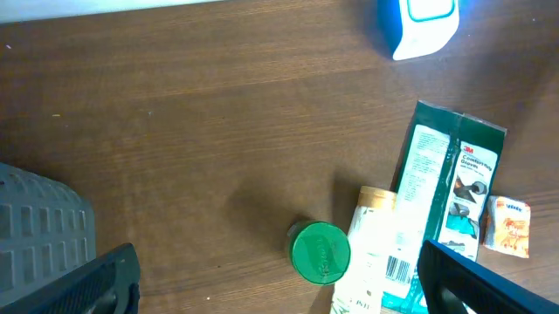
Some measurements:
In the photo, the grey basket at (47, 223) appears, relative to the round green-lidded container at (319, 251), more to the left.
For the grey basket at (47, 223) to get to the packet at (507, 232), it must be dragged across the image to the right.
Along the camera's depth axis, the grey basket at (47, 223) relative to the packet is closer.
